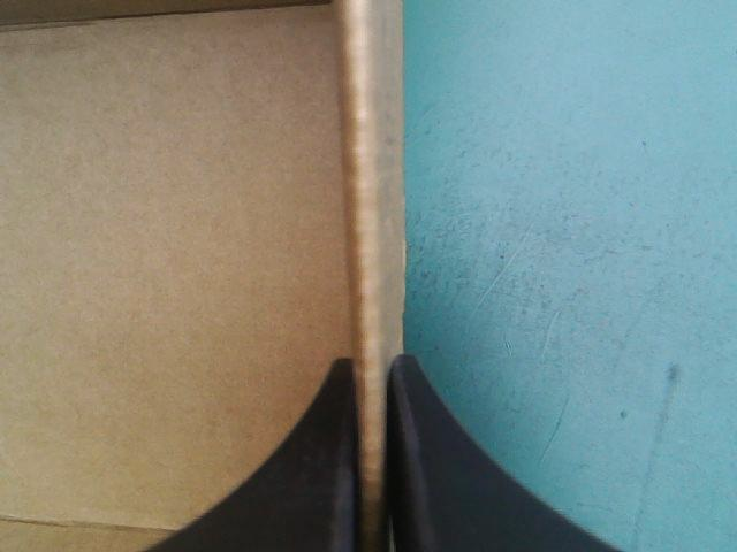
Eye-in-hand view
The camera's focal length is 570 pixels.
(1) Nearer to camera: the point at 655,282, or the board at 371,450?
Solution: the board at 371,450
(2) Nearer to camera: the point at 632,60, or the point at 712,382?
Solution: the point at 712,382
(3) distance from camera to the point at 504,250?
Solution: 37.8 centimetres
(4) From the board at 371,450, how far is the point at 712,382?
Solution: 31.2 centimetres
